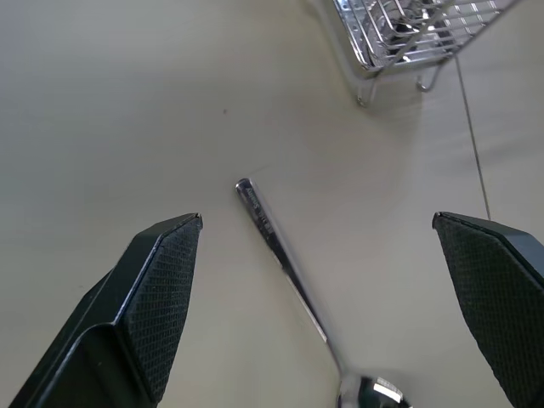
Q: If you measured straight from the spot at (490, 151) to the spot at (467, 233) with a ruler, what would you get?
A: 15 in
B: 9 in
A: B
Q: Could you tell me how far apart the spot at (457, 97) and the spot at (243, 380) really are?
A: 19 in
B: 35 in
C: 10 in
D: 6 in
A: C
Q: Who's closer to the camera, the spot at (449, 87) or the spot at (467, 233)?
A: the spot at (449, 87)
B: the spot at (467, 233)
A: B
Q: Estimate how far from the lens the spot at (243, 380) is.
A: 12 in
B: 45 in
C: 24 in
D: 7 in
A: D
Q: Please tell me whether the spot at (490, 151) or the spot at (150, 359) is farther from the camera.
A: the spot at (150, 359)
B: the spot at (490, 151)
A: B
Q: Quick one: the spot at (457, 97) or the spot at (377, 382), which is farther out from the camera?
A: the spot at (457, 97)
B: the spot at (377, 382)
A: A
